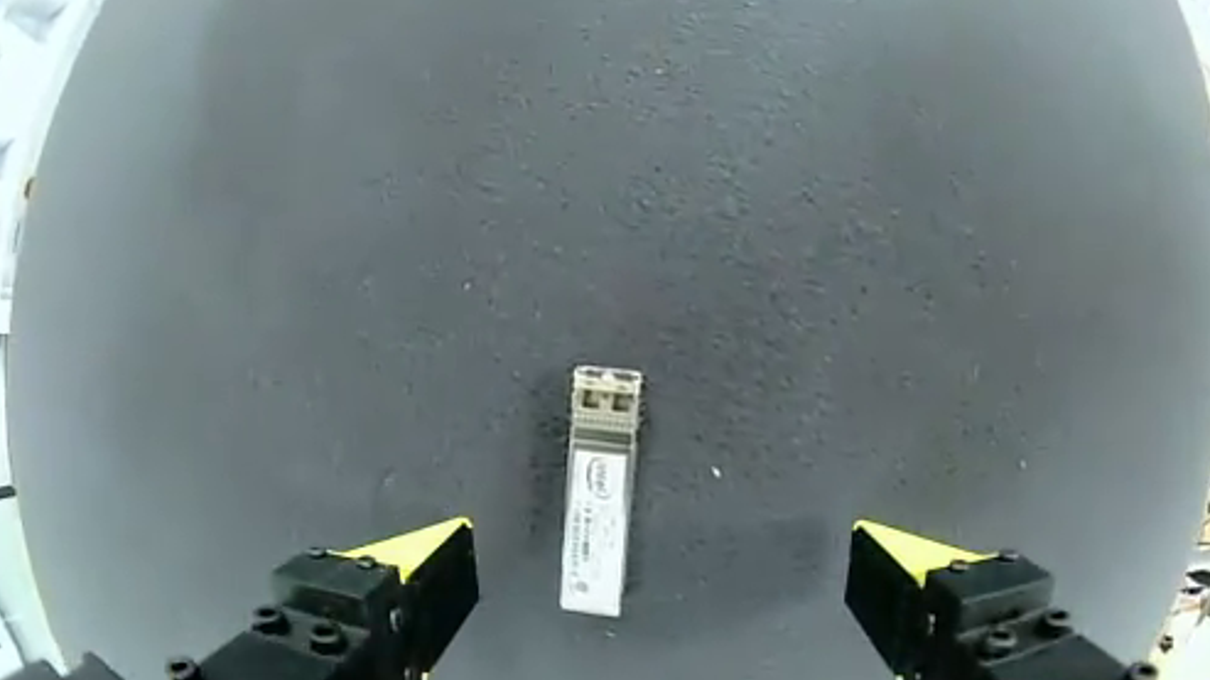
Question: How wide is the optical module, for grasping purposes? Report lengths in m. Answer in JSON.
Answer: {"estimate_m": 0.014}

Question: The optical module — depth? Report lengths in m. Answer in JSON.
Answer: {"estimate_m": 0.104}

